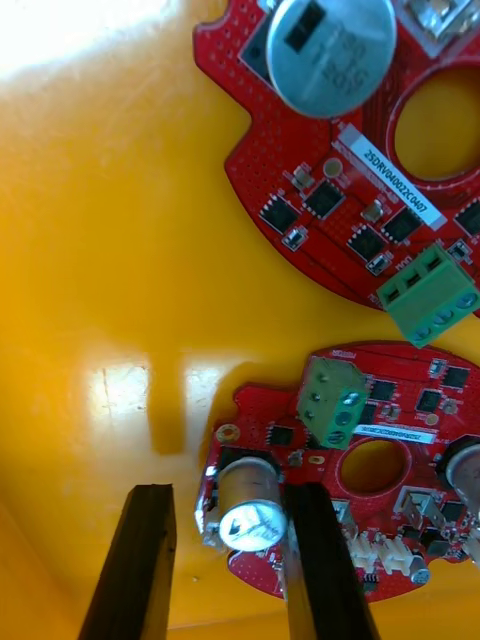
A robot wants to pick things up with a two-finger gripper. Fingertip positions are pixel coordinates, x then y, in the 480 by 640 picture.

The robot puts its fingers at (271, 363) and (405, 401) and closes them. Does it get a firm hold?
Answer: Yes

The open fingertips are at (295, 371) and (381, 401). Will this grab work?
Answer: Yes

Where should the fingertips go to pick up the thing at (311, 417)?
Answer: [[271, 380], [385, 416]]

